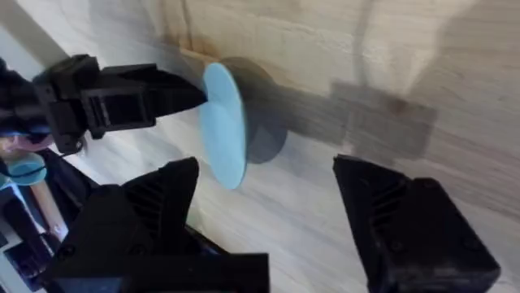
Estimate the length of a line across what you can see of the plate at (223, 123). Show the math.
Actual span ≈ 11.2 cm
Opposite edges: (218, 63), (227, 188)
Span in pixels = √((227 - 218)² + (188 - 63)²) = 125 px
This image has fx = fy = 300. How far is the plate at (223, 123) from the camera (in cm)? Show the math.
Distance = focal length × actual span / span in pixels = 300 × 11.2 / 125 = 26.9 cm
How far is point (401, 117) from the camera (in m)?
0.203
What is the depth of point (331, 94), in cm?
22.6
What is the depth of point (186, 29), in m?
0.282
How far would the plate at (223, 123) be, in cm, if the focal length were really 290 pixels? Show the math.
Distance = focal length × actual span / span in pixels = 290 × 11.2 / 125 = 26.0 cm
